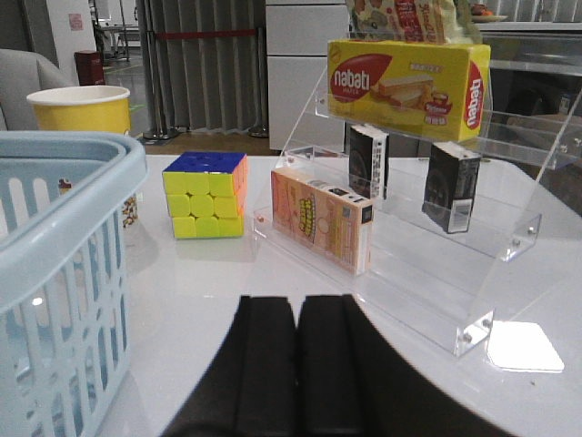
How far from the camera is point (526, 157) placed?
1.393 feet

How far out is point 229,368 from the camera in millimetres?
83

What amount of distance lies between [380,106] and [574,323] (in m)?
0.294

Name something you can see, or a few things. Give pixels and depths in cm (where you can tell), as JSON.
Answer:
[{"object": "clear rack", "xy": [491, 264]}, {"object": "likely tissue", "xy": [368, 161], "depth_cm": 48.7}, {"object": "yellow wafer box", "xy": [409, 76], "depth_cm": 47.7}]

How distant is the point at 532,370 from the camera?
36.7 centimetres

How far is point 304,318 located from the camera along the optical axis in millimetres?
103

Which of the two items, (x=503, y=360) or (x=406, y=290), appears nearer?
(x=503, y=360)

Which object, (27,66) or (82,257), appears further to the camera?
(27,66)

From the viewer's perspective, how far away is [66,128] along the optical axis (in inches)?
20.86

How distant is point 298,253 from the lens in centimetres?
54.7

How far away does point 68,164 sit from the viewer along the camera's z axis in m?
0.336

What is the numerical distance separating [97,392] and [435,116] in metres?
0.391

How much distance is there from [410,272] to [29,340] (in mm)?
391

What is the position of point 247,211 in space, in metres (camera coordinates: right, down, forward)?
(-0.060, 0.006, 0.663)

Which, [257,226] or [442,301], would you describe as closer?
[442,301]

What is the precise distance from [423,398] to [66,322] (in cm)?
24.3

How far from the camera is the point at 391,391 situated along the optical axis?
0.245 ft

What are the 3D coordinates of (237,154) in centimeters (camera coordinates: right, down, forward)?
(-6.9, -7.4, 61.8)
